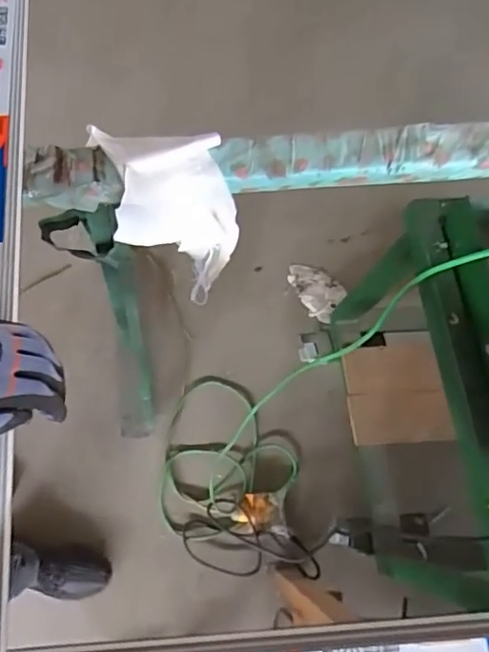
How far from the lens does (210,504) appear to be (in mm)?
1317

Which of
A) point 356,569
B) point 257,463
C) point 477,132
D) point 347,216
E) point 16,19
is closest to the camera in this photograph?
point 16,19

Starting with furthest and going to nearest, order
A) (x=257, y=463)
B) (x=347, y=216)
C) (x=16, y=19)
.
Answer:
(x=347, y=216), (x=257, y=463), (x=16, y=19)

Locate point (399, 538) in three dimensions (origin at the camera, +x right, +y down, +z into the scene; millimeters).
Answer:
(290, 402, 1185)

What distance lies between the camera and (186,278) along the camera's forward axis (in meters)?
1.471

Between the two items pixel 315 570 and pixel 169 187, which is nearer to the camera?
pixel 169 187

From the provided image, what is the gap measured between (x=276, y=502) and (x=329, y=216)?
0.734 metres

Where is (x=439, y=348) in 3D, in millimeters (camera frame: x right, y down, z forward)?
(261, 26, 813)

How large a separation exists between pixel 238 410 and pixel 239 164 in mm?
856

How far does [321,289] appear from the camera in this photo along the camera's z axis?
152.5cm

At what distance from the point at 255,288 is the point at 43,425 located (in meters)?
0.651

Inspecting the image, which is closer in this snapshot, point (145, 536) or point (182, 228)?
point (182, 228)

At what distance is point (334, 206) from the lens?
1.501 metres

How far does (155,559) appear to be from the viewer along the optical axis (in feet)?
4.253

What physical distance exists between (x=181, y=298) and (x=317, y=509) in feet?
1.944

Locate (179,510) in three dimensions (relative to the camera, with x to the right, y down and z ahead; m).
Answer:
(-0.157, 0.417, 1.321)

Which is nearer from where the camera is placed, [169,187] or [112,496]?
[169,187]

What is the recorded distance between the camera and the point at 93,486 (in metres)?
1.329

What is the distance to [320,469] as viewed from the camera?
1.418m

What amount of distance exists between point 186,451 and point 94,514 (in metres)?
0.256

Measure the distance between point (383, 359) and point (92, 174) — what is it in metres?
0.855

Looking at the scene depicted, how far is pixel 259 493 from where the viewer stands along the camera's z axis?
4.371ft

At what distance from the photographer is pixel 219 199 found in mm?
669
